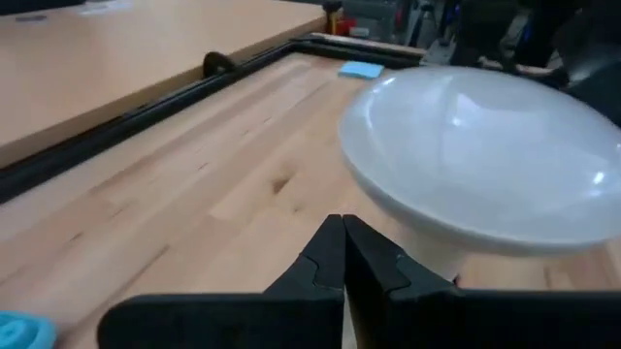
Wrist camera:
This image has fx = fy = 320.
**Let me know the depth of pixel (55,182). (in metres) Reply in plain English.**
Looking through the camera, pixel (55,182) is about 0.334 metres away.

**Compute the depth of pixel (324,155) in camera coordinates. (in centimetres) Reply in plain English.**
The depth of pixel (324,155) is 37.2 centimetres.

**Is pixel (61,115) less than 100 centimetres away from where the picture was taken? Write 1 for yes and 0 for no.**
1

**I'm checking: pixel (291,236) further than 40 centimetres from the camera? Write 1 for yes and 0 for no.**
0

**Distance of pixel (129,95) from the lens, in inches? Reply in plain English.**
Looking through the camera, pixel (129,95) is about 18.3 inches away.

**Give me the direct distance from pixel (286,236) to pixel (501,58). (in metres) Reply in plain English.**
The 3D distance between pixel (286,236) and pixel (501,58) comes to 0.548 metres.

